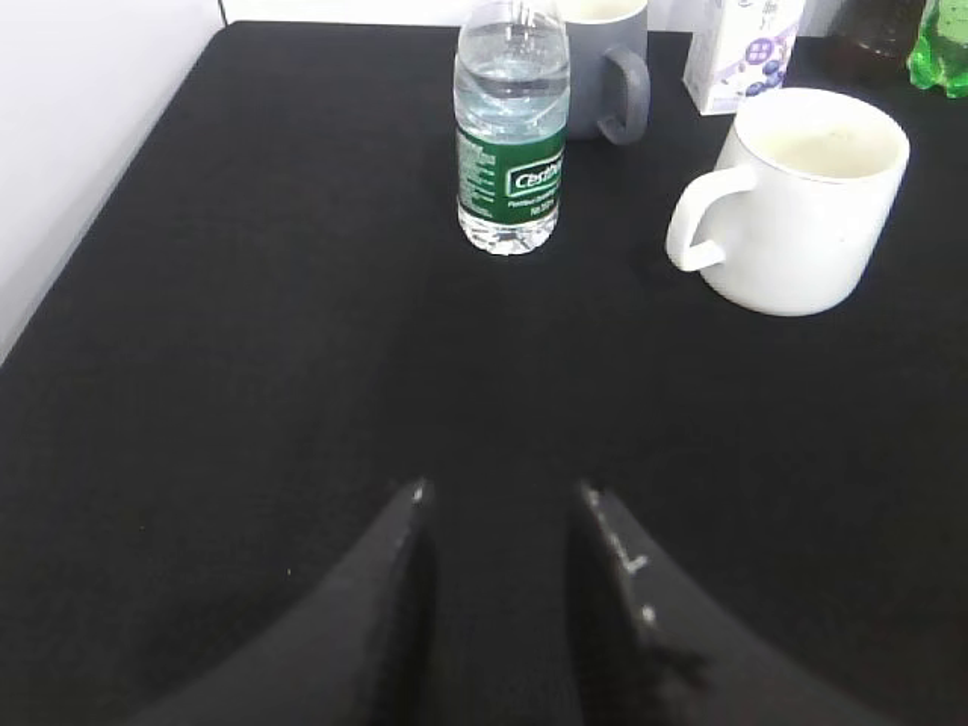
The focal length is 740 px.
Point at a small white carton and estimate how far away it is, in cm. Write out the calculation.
Position in the image: (741, 55)
Endpoints: (691, 42), (787, 66)
Size in pixels = √((787 - 691)² + (66 - 42)²) = 99 px
Actual size ≈ 6.6 cm
Depth = focal length × actual size / size in pixels = 740 × 6.6 / 99 = 49.3 cm
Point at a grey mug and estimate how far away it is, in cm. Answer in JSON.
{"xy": [608, 67], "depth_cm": 45.9}
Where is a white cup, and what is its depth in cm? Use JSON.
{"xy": [794, 197], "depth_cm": 35.2}
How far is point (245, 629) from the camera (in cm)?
28.0
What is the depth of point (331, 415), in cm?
34.6
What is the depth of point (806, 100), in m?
0.390
